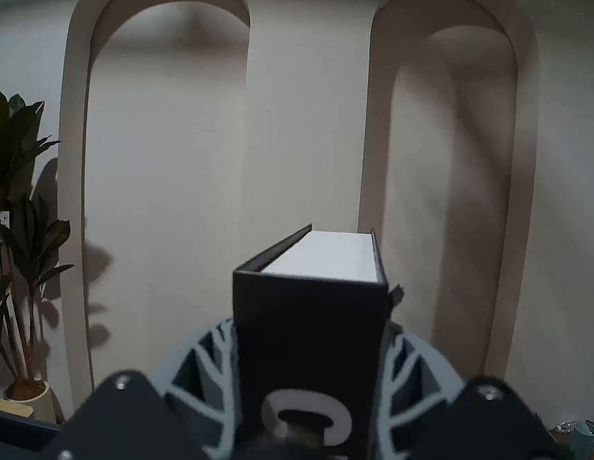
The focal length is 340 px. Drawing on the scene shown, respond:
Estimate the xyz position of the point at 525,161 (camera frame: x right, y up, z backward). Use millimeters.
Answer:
(1053, 314, -1453)

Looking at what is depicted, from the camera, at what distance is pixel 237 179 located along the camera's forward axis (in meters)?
1.56

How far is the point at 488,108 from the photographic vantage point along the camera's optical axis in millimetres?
1545

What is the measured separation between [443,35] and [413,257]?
108.4 cm

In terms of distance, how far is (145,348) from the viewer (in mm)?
1660

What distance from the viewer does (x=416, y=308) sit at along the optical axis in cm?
165.5

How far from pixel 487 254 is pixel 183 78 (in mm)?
1689

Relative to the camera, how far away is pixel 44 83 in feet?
4.31

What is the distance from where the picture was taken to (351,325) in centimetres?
10.0

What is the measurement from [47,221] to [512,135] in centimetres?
219.1

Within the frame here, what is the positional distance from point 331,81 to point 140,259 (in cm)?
119.5

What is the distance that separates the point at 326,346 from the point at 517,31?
6.369 ft

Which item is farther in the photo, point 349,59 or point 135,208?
point 135,208

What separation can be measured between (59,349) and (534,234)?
222.8cm

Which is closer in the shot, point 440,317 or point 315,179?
point 315,179

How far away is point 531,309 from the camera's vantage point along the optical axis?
4.781 feet

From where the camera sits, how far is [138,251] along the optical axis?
1606 mm

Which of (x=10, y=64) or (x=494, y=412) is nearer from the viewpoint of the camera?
(x=494, y=412)

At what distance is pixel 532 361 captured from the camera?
1491 millimetres

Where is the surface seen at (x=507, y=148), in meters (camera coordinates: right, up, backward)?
(1.032, 0.399, -1.565)

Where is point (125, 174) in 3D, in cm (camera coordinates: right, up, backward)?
(-80.8, 25.9, -156.2)
